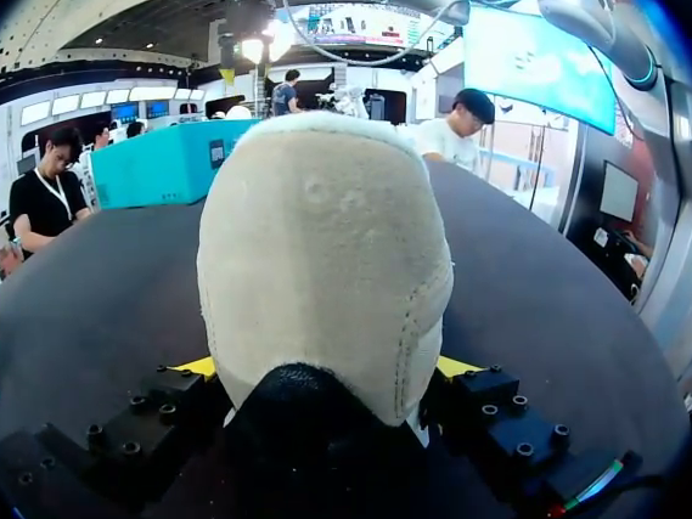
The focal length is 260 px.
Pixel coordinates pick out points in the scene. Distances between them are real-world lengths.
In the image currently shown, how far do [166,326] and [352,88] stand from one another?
11.052 feet

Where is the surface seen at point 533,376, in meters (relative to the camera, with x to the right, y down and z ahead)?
(0.122, 0.074, 0.120)

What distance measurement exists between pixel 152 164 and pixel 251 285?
447mm

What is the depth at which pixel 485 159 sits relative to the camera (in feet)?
4.575

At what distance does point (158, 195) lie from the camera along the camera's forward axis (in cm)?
35.8

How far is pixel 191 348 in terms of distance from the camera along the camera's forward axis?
13.3 centimetres

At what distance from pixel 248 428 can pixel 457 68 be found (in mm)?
5887

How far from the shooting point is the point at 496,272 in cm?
22.6

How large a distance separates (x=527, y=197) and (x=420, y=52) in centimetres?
540.0

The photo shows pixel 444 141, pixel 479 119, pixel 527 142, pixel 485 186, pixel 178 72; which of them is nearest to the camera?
pixel 485 186

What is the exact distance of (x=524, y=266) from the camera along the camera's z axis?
0.782 ft

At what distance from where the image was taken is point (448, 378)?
0.080 m

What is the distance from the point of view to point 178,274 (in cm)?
20.0

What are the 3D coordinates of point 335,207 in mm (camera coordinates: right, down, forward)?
(-2, -11, 51)

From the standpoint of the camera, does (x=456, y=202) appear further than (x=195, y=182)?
Yes

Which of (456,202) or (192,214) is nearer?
(192,214)

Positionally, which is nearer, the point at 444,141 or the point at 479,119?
the point at 479,119

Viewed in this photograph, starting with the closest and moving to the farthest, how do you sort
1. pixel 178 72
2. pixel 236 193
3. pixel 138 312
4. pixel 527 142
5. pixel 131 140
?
pixel 236 193 < pixel 138 312 < pixel 131 140 < pixel 527 142 < pixel 178 72

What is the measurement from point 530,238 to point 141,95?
7818 millimetres

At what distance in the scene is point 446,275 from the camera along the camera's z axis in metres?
0.064

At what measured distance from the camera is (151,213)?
0.336 metres

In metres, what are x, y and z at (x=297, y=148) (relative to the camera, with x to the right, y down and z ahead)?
(-0.010, -0.023, 0.050)

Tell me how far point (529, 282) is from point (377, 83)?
683.5cm
